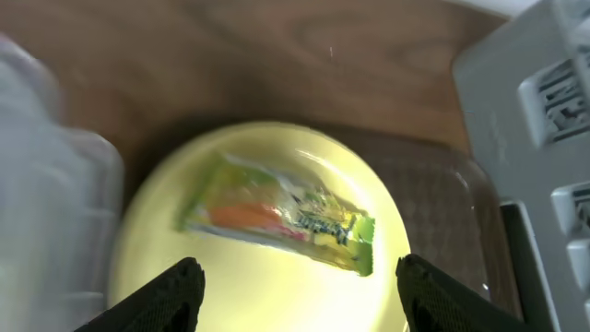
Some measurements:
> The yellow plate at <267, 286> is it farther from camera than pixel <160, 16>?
no
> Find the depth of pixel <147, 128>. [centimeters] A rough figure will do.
20
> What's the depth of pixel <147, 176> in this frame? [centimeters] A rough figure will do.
19
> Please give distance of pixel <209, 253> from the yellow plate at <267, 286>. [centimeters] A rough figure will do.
4
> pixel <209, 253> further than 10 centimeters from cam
yes
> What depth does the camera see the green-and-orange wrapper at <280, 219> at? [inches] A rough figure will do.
8
